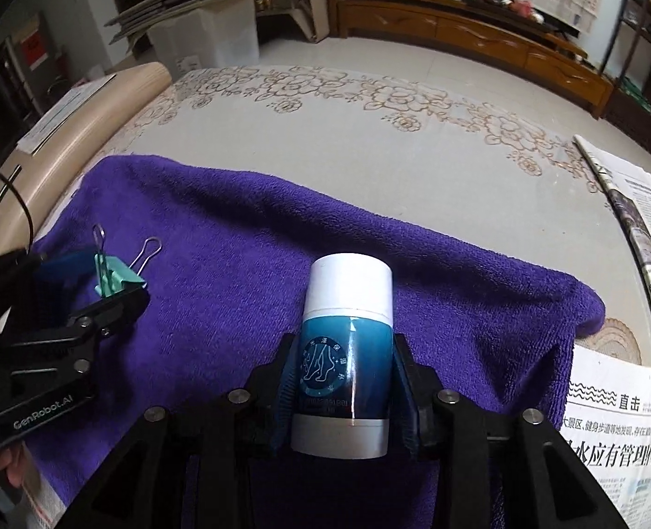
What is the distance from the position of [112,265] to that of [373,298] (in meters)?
0.15

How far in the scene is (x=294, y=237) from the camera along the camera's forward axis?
0.15 m

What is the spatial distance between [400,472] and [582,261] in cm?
18.0

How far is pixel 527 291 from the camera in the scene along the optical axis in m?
0.10

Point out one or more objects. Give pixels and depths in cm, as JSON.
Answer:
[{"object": "floral tablecloth", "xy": [384, 138], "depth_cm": 20.5}, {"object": "towel", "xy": [244, 231], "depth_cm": 15.7}, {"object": "white cap", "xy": [351, 287], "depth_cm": 10.2}]

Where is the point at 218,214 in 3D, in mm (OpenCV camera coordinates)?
(-62, -29, 157)

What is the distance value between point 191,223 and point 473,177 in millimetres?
193

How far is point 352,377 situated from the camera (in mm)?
86

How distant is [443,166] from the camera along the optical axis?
0.19 meters

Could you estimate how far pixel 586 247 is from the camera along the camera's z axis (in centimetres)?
14.5

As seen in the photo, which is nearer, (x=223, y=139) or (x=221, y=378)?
(x=221, y=378)

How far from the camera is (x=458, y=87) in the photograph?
1.04 metres

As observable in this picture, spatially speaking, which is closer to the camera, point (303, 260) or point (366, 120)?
point (303, 260)

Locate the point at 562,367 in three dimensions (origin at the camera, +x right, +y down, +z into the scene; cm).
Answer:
(9.5, 4.2, 8.1)

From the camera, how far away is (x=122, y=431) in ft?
0.35

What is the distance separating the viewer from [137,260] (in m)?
0.16

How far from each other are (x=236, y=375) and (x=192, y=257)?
0.07m

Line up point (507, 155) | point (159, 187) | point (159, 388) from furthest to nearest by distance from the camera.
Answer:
point (507, 155), point (159, 187), point (159, 388)
